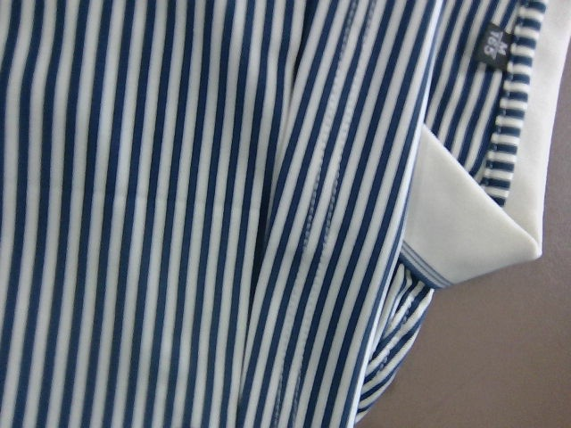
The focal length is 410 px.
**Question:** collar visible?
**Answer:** Yep

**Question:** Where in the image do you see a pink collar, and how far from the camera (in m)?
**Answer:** I can't answer that: there isn't a pink collar in the photo.

